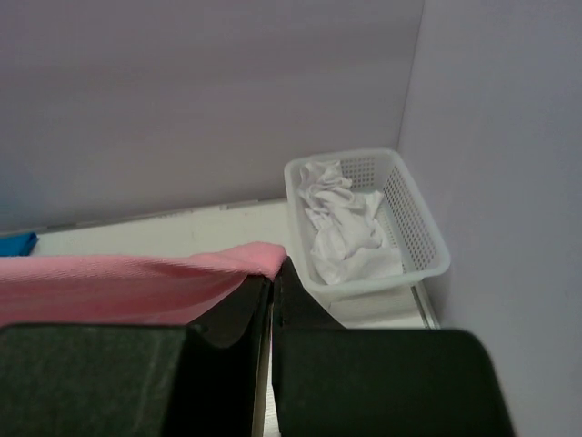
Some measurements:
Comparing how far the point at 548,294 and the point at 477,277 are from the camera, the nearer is the point at 548,294.
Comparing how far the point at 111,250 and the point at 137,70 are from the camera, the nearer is the point at 137,70.
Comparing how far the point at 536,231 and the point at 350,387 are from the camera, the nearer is the point at 350,387.
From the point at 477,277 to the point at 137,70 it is 666 mm.
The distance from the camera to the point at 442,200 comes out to 629 mm.
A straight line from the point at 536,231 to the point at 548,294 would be 72 mm long.
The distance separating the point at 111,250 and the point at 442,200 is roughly 722 mm.
